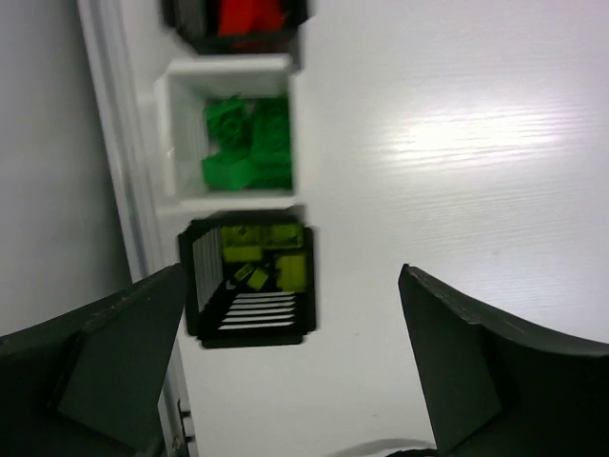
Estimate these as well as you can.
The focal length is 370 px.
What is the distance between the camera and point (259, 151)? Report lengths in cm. 28.2 cm.
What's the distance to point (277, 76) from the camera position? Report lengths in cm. 23.1 cm.
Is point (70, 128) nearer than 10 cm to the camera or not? No.
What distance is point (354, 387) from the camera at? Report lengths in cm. 36.2 cm.
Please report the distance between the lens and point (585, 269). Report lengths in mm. 342 mm.
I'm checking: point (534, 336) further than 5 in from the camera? No.
